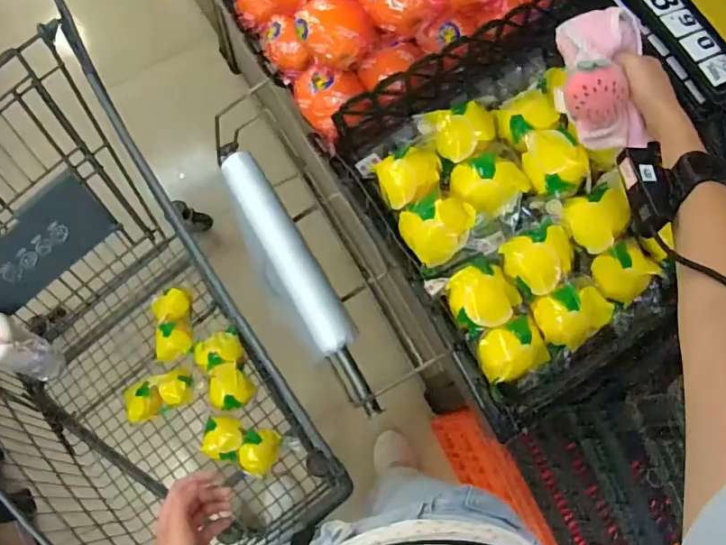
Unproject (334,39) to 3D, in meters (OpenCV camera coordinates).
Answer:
(-0.025, -0.241, 0.540)

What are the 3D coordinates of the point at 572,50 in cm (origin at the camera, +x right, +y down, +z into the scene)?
(21.2, -22.0, 49.3)

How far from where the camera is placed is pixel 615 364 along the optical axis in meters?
0.540

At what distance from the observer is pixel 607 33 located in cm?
47.1

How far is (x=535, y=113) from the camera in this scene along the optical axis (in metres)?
0.569

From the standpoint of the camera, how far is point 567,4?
56.5cm

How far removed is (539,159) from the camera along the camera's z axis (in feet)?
1.826

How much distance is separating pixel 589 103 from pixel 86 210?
0.734 metres

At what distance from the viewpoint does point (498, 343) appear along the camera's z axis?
0.522 meters

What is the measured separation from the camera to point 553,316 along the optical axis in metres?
0.532

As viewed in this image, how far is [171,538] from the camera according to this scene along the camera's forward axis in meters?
0.435

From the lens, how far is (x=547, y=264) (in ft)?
1.740

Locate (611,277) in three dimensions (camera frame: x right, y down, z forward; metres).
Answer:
(0.258, 0.003, 0.534)
